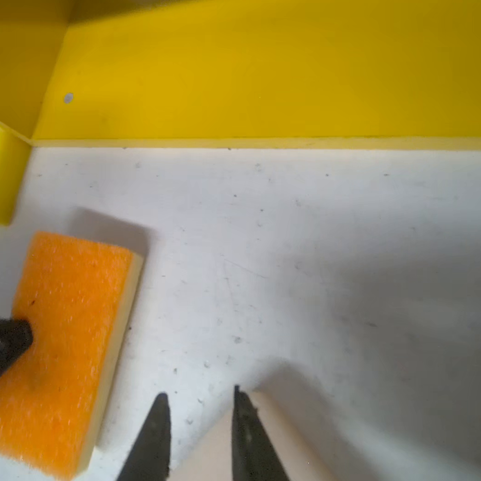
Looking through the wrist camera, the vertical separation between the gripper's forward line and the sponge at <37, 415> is 8 cm down.
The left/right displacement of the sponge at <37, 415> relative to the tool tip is 9 cm to the left.
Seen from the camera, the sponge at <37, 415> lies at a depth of 17 cm.
